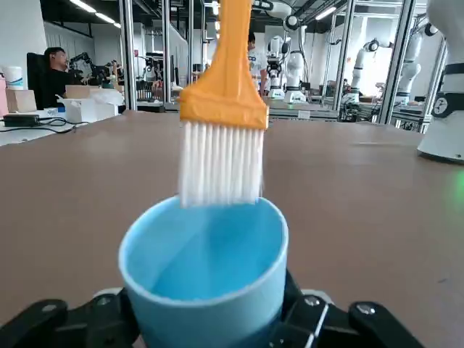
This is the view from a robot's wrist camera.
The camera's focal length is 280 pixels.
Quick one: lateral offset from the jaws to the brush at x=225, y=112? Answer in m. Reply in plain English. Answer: Measured sideways from the fingers, the position of the brush at x=225, y=112 is 0.006 metres right.
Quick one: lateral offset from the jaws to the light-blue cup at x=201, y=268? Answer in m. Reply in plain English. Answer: Measured sideways from the fingers, the position of the light-blue cup at x=201, y=268 is 0.008 metres left.
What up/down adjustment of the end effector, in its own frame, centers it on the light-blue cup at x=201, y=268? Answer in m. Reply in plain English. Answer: In the gripper's own frame, the light-blue cup at x=201, y=268's up/down displacement from the approach line is 0.003 metres up.
